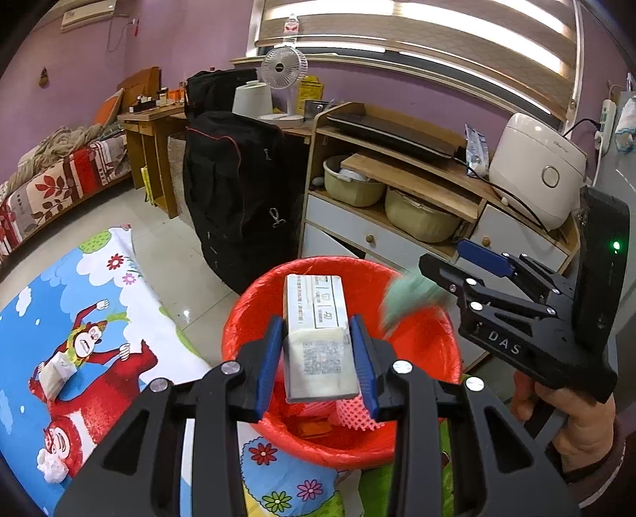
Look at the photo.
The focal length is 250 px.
Input: Which of the printed white carton at [316, 338] and the point at [369, 119] is the camera farther from?
Output: The point at [369, 119].
Input: From the camera, how far is the point at [231, 205]?
Output: Approximately 73.5 centimeters.
Input: Ranking the point at [319, 382] and the point at [270, 254] by distance from the camera, which comes out farther?
Output: The point at [270, 254].
Input: distance camera the point at [169, 77]
Output: Approximately 127.7 centimeters.
Input: i need the depth for the point at [415, 302]
Output: Approximately 20.6 centimeters.
Input: How far off is the point at [208, 188] from whoever took this picture?
Output: Approximately 74.5 centimeters.
